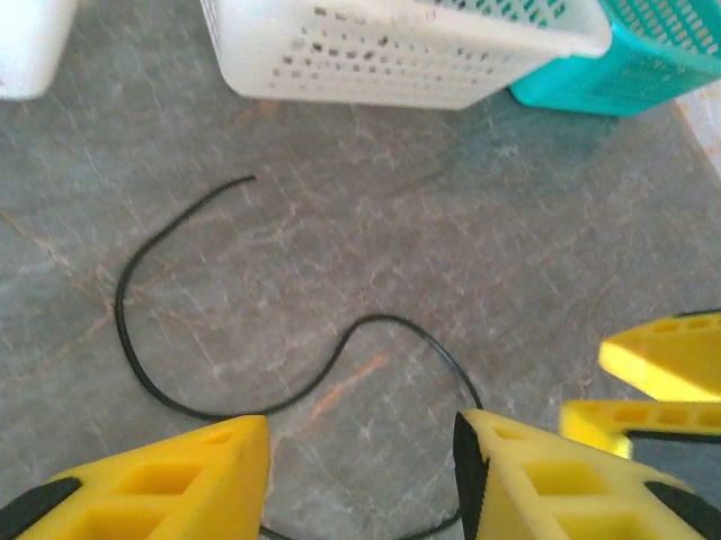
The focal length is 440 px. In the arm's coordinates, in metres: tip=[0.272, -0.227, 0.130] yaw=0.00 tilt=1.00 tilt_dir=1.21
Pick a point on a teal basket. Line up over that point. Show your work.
Teal basket: pixel (665, 55)
Going straight down, the gripper lands at: (229, 462)
Gap right in the image ≈ 0.248 m
Gap up in the image ≈ 0.268 m
Image right, in the arm's axes = (cos(yaw), sin(yaw)) = (cos(0.00), sin(0.00)) = (1.000, 0.000)
Image up, in the arm's axes = (-sin(yaw), cos(yaw)) = (0.000, 1.000)
Move = gap right × image right + gap up × image up = 0.248 × (1.000, 0.000) + 0.268 × (0.000, 1.000) = (0.248, 0.268) m
New position = tip + move = (0.272, -0.227) + (0.248, 0.268) = (0.520, 0.041) m
Length of the move = √(0.248² + 0.268²) = 0.365 m
Already lined up (within 0.02 m)? 0.365 ≥ 0.02, so no
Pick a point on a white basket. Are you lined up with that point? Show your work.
White basket: pixel (407, 53)
Going straight down, the gripper lands at: (229, 462)
Gap right in the image ≈ 0.051 m
Gap up in the image ≈ 0.199 m
Image right, in the arm's axes = (cos(yaw), sin(yaw)) = (cos(0.00), sin(0.00)) = (1.000, 0.000)
Image up, in the arm's axes = (-sin(yaw), cos(yaw)) = (0.000, 1.000)
Move = gap right × image right + gap up × image up = 0.051 × (1.000, 0.000) + 0.199 × (0.000, 1.000) = (0.051, 0.199) m
New position = tip + move = (0.272, -0.227) + (0.051, 0.199) = (0.323, -0.028) m
Length of the move = √(0.051² + 0.199²) = 0.205 m
Lined up (within 0.02 m)? 0.205 ≥ 0.02, so no
